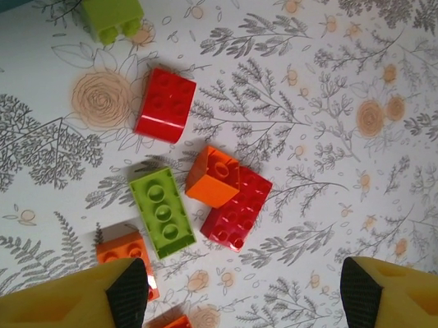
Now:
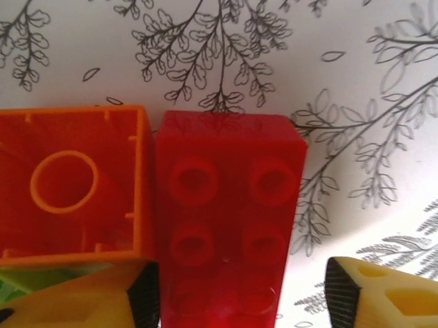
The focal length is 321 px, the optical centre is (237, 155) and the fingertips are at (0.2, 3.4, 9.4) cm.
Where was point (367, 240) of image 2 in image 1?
[269, 235]
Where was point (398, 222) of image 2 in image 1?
[279, 231]
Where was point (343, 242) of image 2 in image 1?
[262, 232]
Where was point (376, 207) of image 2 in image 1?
[275, 222]
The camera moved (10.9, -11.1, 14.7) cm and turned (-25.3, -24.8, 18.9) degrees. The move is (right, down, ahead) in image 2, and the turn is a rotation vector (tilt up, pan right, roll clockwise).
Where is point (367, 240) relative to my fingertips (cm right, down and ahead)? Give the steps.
In image 1: (269, 235)
Lens distortion: small
Corrected for the turn = (269, 235) rotated by (25.3, 24.8, -18.9) degrees = (430, 49)
Disparity in y = 49 - 240 = -191 px
Pixels from centre = 49 - 155 = -106 px
Depth = (focal length * move down - pixels from centre * move ahead) / disparity = (321 * (-11.1) - (-106) * 14.7) / (-191) = (-3563.1 - (-1558.2)) / (-191) = -2004.9 / (-191) = 10.5 cm
Right of the camera = (x - centre x) * depth / focal length = (367 - 237) * 10.5 / 321 = 4.3 cm
Down from the camera = (y - centre y) * depth / focal length = (240 - 155) * 10.5 / 321 = 2.8 cm
Offset = (right, down, depth) - fingertips = (4.3, 2.8, 10.5) - (0.2, 3.4, 9.4) = (4.1, -0.6, 1.1) cm
Between the fingers? maybe
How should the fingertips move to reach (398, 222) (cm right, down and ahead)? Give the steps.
In image 1: (279, 231)
Lens distortion: small
Corrected for the turn = (279, 231) rotated by (25.3, 24.8, -18.9) degrees = (442, 40)
Disparity in y = 40 - 222 = -182 px
Pixels from centre = 40 - 155 = -115 px
Depth = (focal length * move down - pixels from centre * move ahead) / disparity = (321 * (-11.1) - (-115) * 14.7) / (-182) = (-3563.1 - (-1690.5)) / (-182) = -1872.6 / (-182) = 10.3 cm
Right of the camera = (x - centre x) * depth / focal length = (398 - 237) * 10.3 / 321 = 5.2 cm
Down from the camera = (y - centre y) * depth / focal length = (222 - 155) * 10.3 / 321 = 2.1 cm
Offset = (right, down, depth) - fingertips = (5.2, 2.1, 10.3) - (0.2, 3.4, 9.4) = (5.0, -1.3, 0.9) cm
Between the fingers? no
